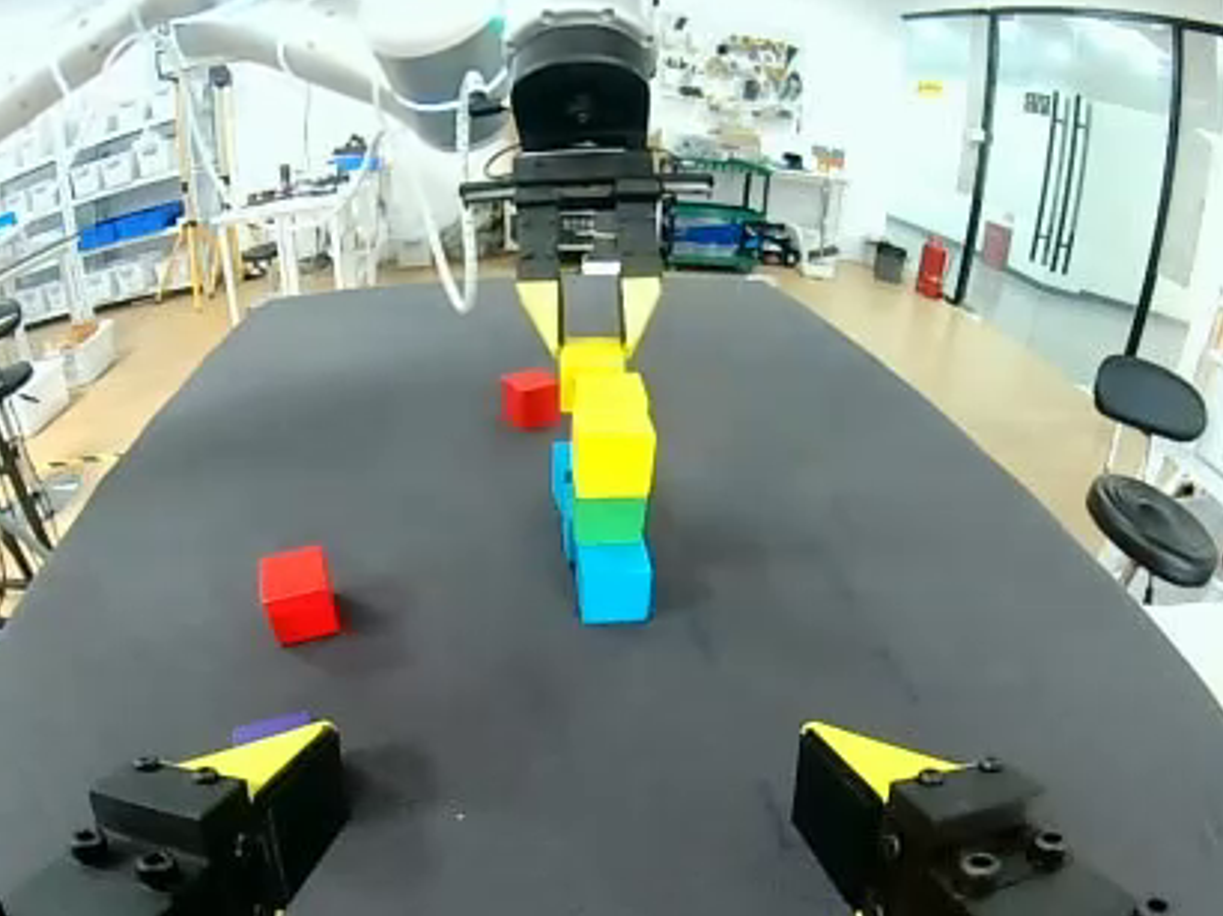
How wide is the blue cube at [610, 571] from the gripper's point of view in mm? Roughly is fine. Digits only.
Answer:
32
How wide is the yellow cube at [615, 443], so I know how far to open the claw in mm? Roughly is fine. Digits only.
Answer:
31
What's the depth of the blue cube at [610, 571] in this frame in mm? Roughly is fine. Digits only.
Answer:
270
How far do you reckon the red cube at [296, 595] is from the blue cube at [610, 571] in mm? Roughly is fine. Digits only.
Answer:
135
How far back from the lens is the red cube at [296, 595] in mm? Roughly is fine. Digits only.
Answer:
246
